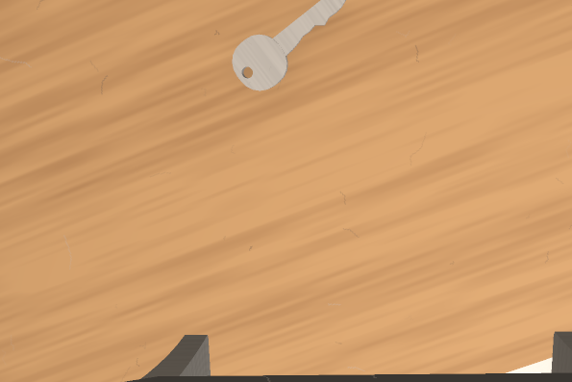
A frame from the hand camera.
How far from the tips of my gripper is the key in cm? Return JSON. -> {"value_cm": 11.3}
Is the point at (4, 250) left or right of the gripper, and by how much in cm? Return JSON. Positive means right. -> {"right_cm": -14.4}
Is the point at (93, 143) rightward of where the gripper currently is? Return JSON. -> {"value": false}
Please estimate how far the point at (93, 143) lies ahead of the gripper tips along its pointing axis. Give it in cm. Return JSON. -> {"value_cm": 7.3}
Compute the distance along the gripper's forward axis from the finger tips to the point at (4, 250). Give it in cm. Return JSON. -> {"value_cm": 7.5}
